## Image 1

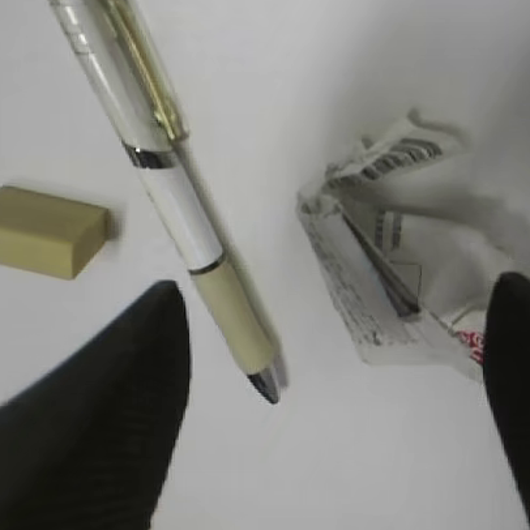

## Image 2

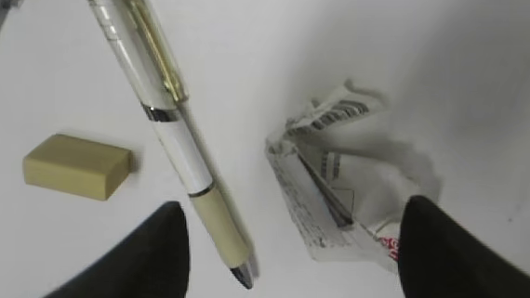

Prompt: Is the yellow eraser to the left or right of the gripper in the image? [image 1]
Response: left

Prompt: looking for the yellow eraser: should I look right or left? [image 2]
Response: left

